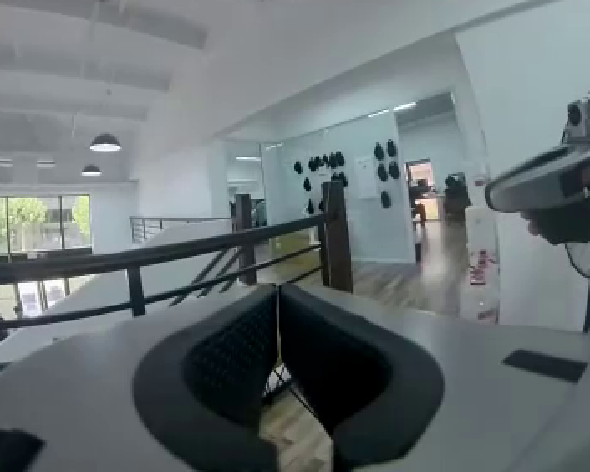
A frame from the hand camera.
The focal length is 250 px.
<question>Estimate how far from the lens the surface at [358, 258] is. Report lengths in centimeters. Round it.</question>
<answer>The camera is 432 cm from the surface at [358, 258].</answer>
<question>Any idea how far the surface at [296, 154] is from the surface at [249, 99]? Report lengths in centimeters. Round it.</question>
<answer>They're about 221 cm apart.</answer>
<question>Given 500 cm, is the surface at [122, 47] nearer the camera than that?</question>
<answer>yes</answer>
